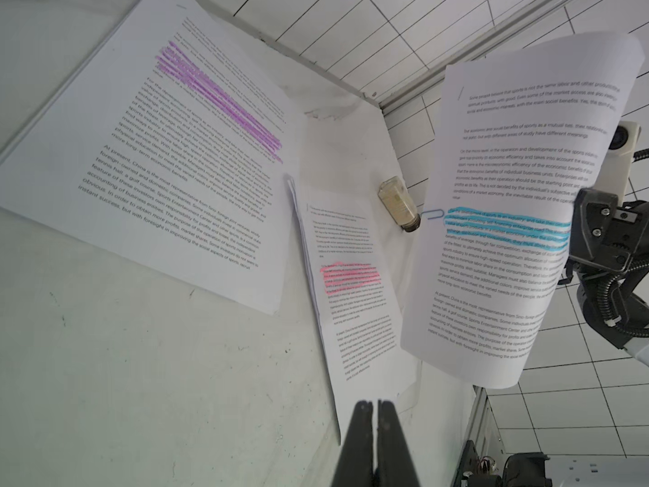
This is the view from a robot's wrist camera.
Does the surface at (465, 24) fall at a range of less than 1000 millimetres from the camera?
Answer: Yep.
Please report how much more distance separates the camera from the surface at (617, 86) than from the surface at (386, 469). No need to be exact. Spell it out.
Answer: One hundred thirty-five millimetres.
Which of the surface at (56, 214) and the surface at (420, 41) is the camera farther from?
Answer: The surface at (420, 41).
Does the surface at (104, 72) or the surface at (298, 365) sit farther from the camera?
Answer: The surface at (298, 365).
